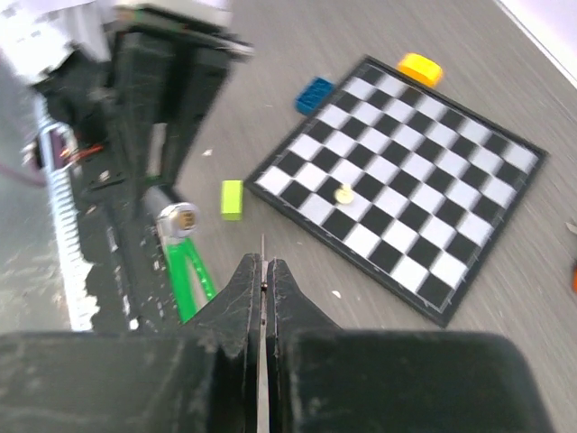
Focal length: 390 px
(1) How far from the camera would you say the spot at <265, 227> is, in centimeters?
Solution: Maybe 53.3 cm.
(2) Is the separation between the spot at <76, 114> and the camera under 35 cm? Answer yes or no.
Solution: no
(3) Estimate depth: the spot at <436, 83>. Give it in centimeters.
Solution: Maybe 64.7 cm.
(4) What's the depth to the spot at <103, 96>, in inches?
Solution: About 10.6 in from the camera.
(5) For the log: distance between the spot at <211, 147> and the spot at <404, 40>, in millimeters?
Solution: 392 mm
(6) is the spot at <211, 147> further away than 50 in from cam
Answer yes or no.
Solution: no
